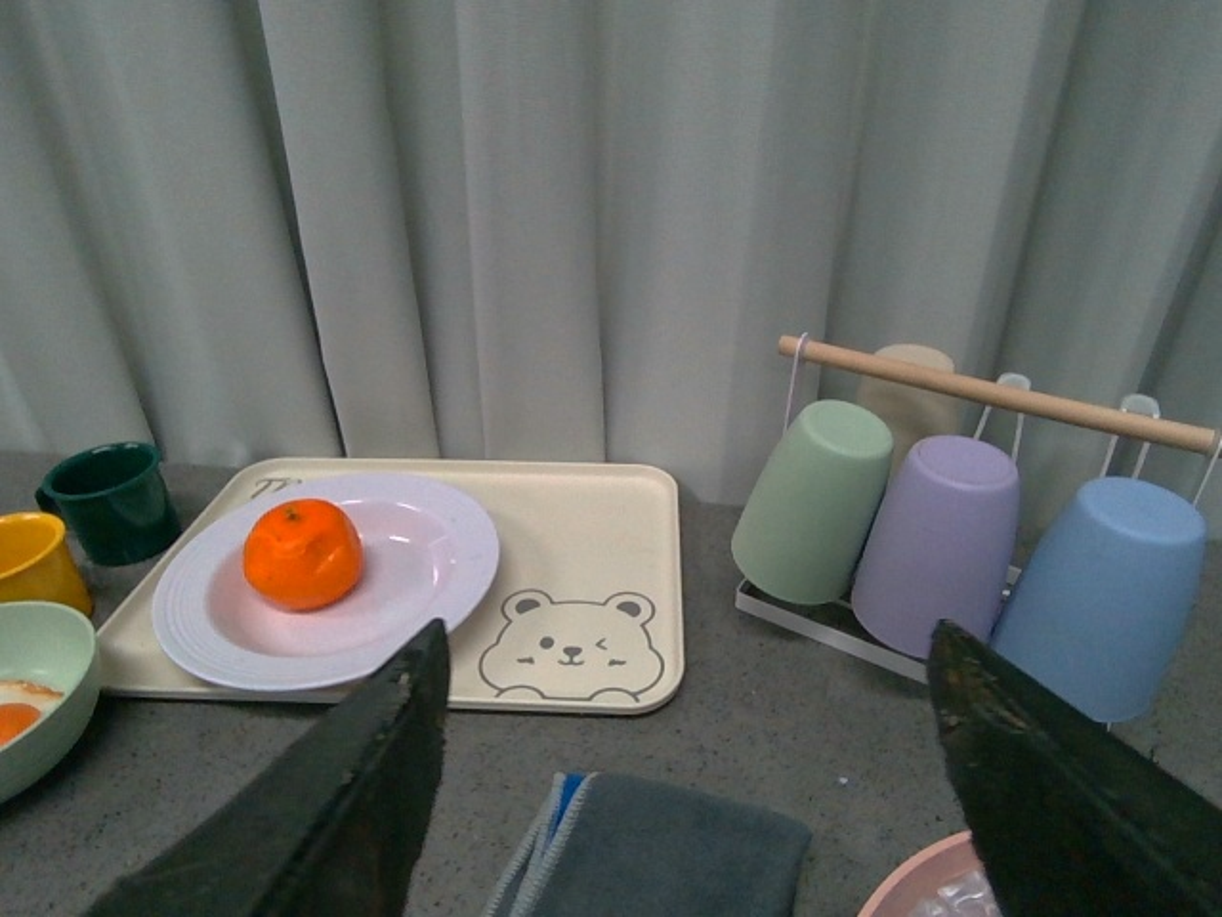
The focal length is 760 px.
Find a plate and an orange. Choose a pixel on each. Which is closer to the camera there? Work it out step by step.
Plate: pixel (411, 574), depth ≈ 55.2 cm
Orange: pixel (302, 553), depth ≈ 49.3 cm
Depths: 49.3 < 55.2
Closer: orange
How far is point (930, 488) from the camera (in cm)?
37.9
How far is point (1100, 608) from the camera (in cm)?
35.1
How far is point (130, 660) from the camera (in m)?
0.484
